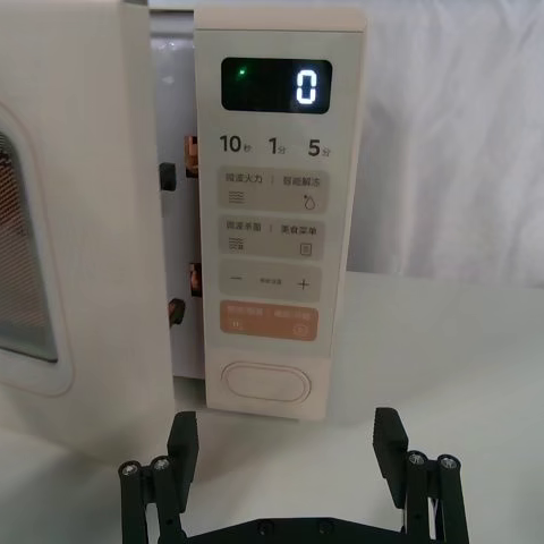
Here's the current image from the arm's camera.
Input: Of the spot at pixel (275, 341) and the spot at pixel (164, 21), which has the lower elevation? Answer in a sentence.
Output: The spot at pixel (275, 341) is lower.
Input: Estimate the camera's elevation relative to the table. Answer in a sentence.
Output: It's 231 mm up.
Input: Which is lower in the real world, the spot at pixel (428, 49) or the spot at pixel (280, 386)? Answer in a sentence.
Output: It's the spot at pixel (280, 386).
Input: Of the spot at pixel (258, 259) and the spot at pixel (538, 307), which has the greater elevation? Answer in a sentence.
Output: It's the spot at pixel (258, 259).
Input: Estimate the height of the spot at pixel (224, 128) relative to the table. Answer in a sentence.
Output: Its height is 196 mm.
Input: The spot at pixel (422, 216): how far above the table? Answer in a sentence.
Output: Its height is 47 mm.
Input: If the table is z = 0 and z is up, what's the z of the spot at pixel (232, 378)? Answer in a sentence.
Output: Its height is 42 mm.
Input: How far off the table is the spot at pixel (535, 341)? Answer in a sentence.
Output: It's 0 mm up.
